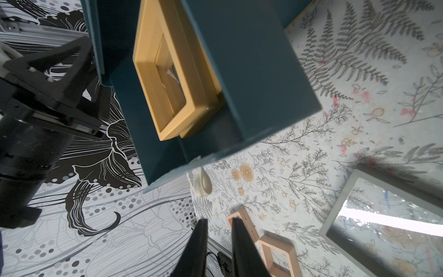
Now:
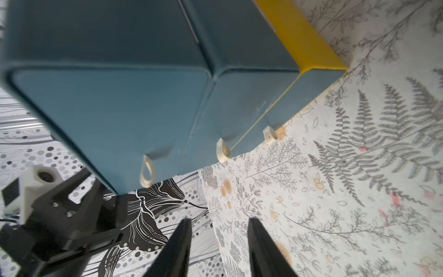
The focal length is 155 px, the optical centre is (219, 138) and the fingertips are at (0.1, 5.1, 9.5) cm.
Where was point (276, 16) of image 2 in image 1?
out of view
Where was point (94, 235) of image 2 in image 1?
[77, 110]
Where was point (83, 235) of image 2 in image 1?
[67, 103]
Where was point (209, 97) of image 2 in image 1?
out of view
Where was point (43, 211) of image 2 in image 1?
[19, 72]
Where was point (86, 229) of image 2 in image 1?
[71, 98]
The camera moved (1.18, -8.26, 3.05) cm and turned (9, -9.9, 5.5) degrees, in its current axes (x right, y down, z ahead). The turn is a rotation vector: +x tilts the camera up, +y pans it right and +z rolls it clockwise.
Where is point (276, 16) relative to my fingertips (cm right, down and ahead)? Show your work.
Same point in image 1: out of view, so can't triangulate
Estimated depth ≈ 13.9 cm
Right of the camera ≈ 5.1 cm
Down from the camera ≈ -10.2 cm
From the fingertips = (right, down, depth) - fingertips = (5.1, -10.2, 13.9) - (0.1, 5.1, 9.5) = (5.0, -15.3, 4.4) cm
Would the fingertips close on that exact spot? no
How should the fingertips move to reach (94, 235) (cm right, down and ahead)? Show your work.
Same point in image 1: (77, 110)
Lens distortion: small, but non-square pixels can throw off triangulation
Estimated depth ≈ 16.8 cm
Right of the camera ≈ -13.6 cm
Down from the camera ≈ 9.8 cm
From the fingertips = (right, down, depth) - fingertips = (-13.6, 9.8, 16.8) - (0.1, 5.1, 9.5) = (-13.7, 4.7, 7.3) cm
Would the fingertips close on that exact spot? no
